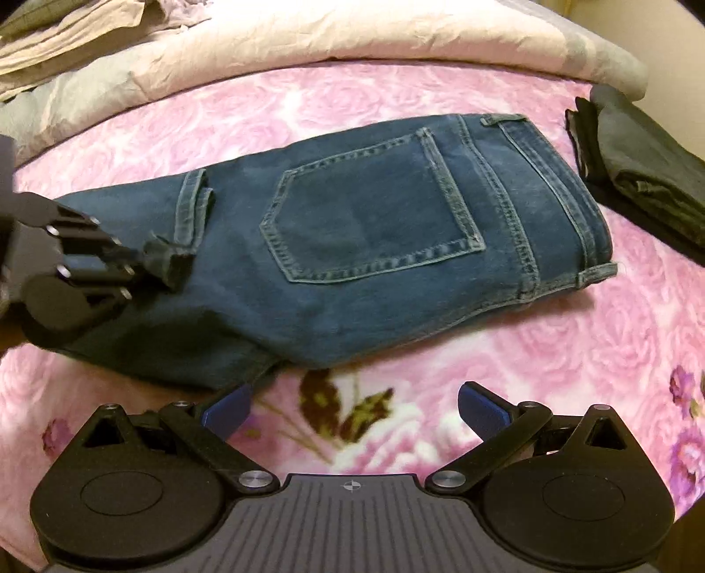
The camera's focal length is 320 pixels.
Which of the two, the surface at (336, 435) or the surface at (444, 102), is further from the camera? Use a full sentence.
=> Measured from the camera, the farther of the surface at (336, 435) and the surface at (444, 102) is the surface at (444, 102).
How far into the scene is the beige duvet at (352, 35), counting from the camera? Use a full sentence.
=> The range from the camera to the beige duvet at (352, 35) is 15.7 inches.
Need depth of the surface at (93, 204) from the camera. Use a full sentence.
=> The photo places the surface at (93, 204) at a depth of 12.0 inches.
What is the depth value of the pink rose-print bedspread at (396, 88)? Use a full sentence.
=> The distance from the camera to the pink rose-print bedspread at (396, 88) is 15.7 inches.
